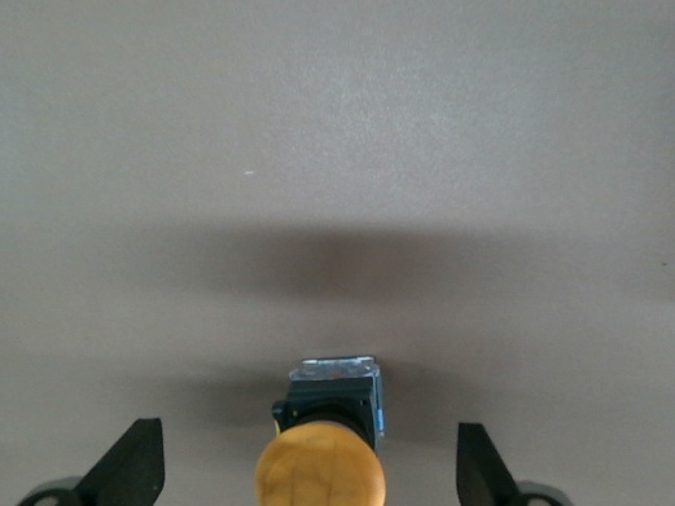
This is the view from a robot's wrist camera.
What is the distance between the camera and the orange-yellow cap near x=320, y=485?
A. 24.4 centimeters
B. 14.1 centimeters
B
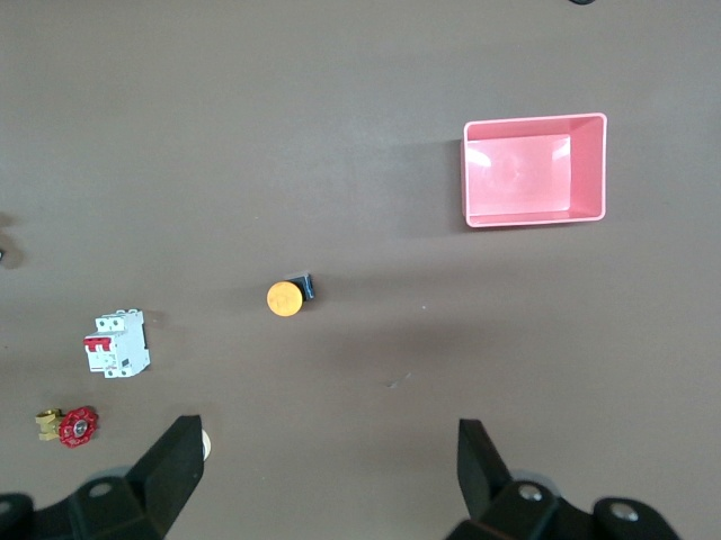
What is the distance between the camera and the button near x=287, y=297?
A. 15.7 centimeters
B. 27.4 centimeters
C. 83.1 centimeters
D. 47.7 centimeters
D
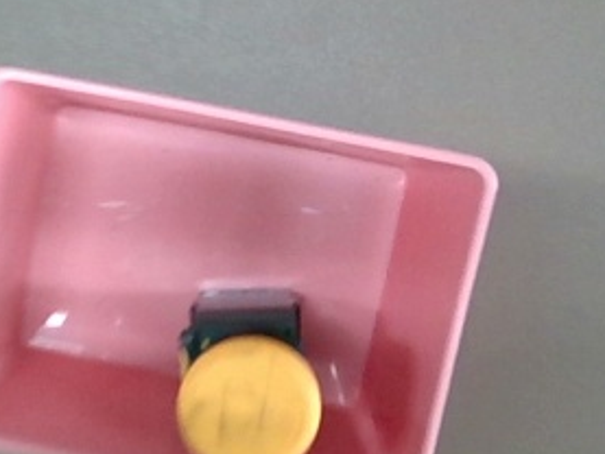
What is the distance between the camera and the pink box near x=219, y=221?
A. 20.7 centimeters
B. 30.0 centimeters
B
